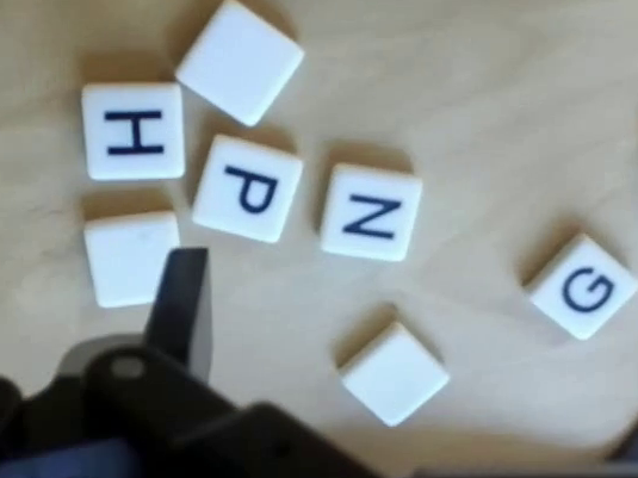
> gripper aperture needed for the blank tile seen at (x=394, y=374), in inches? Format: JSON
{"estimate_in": 0.7}
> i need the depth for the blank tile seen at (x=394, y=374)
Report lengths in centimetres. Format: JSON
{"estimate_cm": 19.5}
